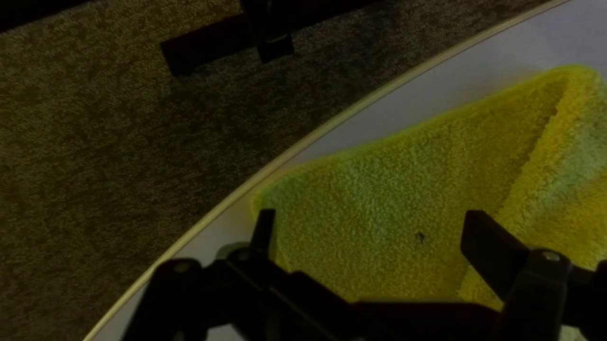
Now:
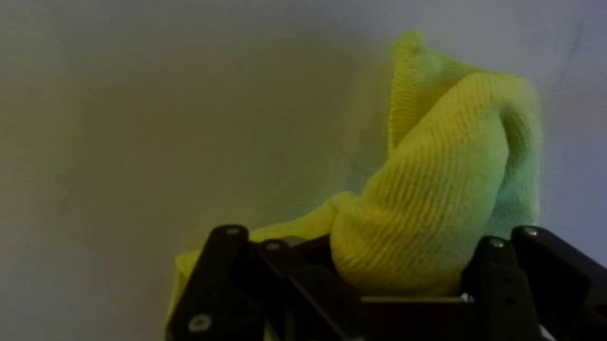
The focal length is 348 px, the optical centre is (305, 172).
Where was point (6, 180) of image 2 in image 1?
out of view
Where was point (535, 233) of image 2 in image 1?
moved
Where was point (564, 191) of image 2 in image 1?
out of view
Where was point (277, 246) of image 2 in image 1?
on the gripper
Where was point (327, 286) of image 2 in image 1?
on the gripper
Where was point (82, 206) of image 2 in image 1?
out of view
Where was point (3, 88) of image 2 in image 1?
out of view
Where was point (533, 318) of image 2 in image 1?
on the gripper
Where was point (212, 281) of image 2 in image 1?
on the gripper
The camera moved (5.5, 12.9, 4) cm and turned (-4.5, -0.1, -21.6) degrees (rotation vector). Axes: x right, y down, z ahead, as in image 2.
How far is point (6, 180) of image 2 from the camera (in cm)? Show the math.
Same point in image 1: out of view, so can't triangulate
Depth: about 19.0 cm
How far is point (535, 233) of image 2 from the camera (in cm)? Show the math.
Same point in image 1: it moved, so can't triangulate
Depth: about 12.4 cm
